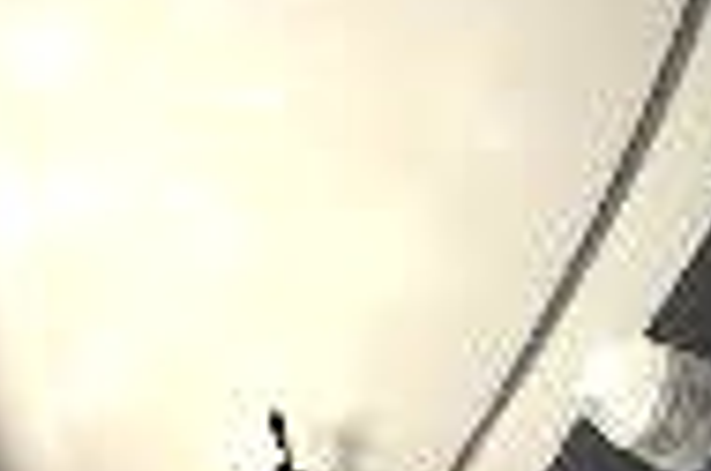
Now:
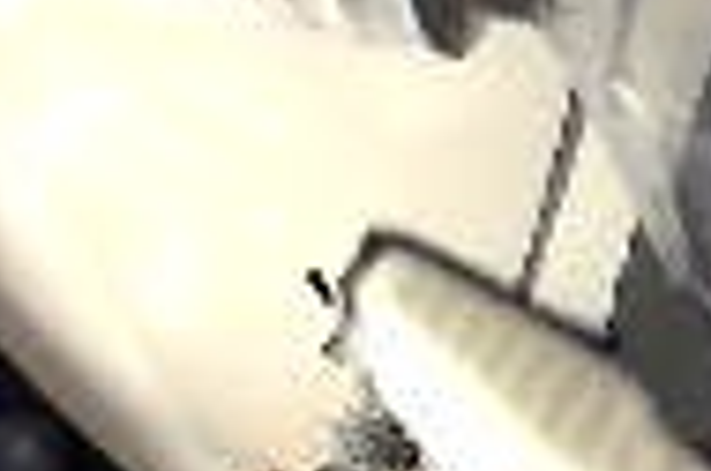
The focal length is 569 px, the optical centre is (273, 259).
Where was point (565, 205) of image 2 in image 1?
[508, 402]
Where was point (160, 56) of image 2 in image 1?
[190, 187]
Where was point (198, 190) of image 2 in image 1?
[181, 311]
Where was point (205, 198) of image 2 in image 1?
[186, 319]
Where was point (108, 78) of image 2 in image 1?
[132, 189]
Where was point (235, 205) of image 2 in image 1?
[212, 333]
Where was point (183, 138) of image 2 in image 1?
[184, 262]
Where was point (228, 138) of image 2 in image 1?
[227, 275]
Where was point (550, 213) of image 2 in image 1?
[494, 406]
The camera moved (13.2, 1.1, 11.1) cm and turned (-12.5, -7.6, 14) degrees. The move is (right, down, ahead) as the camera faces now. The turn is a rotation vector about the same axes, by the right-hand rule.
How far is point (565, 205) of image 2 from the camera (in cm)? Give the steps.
Match in image 1: (508, 402)
Lens distortion: too large to triangulate
Depth by eye: about 87.9 cm
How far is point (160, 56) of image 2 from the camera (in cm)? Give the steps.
Match in image 1: (190, 187)
Lens distortion: too large to triangulate
Depth by eye: about 105.6 cm
